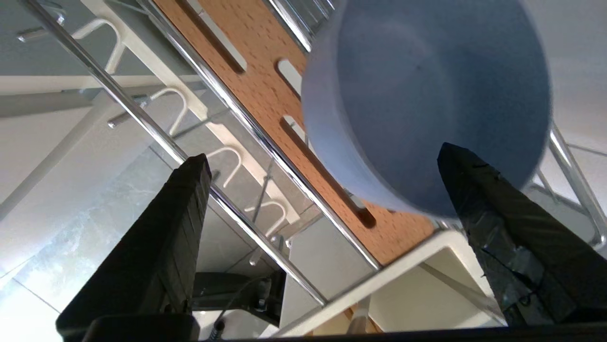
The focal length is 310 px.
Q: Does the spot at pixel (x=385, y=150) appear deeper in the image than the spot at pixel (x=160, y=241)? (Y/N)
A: Y
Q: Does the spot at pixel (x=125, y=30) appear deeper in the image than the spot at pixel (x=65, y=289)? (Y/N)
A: N
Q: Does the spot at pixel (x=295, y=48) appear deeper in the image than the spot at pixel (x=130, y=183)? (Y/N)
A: N
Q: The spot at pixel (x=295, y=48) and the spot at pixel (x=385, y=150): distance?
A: They're about 2.9 inches apart.
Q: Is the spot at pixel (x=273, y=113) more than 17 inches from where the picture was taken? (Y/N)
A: N
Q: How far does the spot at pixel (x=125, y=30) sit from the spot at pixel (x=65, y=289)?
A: 41.3 inches or so.
